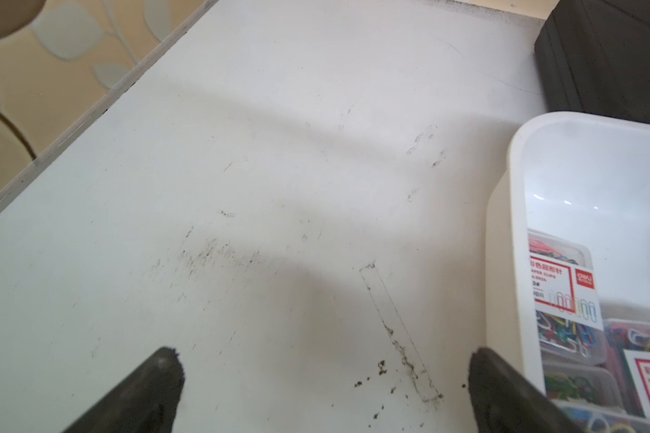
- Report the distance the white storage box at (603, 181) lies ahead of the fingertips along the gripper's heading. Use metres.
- 0.138 m
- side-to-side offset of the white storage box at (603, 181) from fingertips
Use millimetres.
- right: 202 mm
